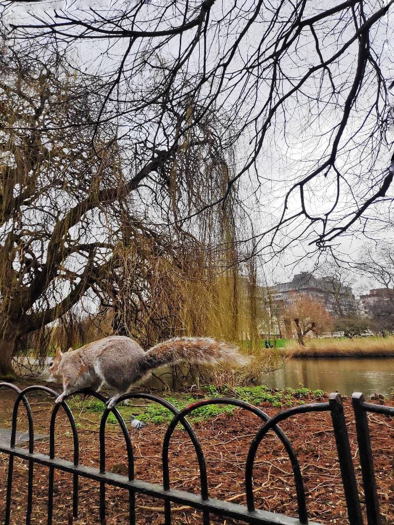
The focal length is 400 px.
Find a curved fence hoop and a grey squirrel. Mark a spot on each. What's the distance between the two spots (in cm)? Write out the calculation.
Curved fence hoop: pixel (263, 418), depth ~ 57.7 cm
Grey squirrel: pixel (131, 362), depth ~ 90.5 cm
Offset across the image ~ 24.7 cm
Depth offset = 90.5 - 57.7 = 32.8 cm
Straight-line distance = sqrt(offset across the image**2 + depth offset**2) = sqrt(24.7**2 + 32.8**2) = 41.1 cm
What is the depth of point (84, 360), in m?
0.975
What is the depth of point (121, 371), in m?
0.894
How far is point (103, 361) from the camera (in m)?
0.918
